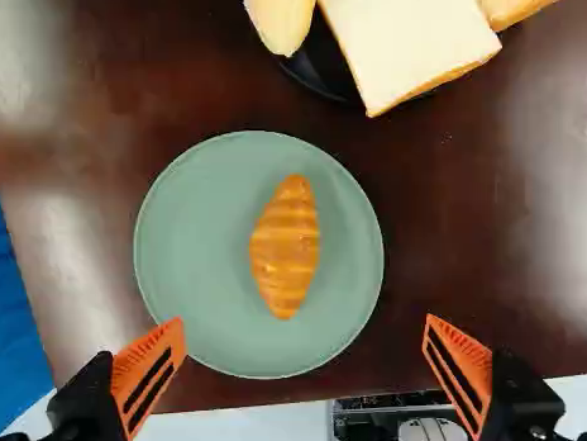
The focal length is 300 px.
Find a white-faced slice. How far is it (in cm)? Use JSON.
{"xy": [409, 22], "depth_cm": 23.6}
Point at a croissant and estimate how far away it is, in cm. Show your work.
Location: (285, 249)
Edge pixels: (284, 178), (284, 318)
Size in pixels = 318 − 178 = 140 px
True size ≈ 13.8 cm
Distance = focal length × true size ÷ size in pixels = 300 × 13.8 ÷ 140 = 29.6 cm
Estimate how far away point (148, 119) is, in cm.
30.3
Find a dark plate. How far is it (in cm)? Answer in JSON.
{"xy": [314, 75], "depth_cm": 28.0}
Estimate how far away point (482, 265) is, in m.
0.310
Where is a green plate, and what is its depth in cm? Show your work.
Location: (189, 283)
Edge pixels: (168, 165), (351, 342)
Size in pixels = √((351 − 168)² + (342 − 165)²) = 255 px
True size ≈ 26.0 cm
Distance = focal length × true size ÷ size in pixels = 300 × 26.0 ÷ 255 = 30.6 cm
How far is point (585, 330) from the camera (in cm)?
31.7
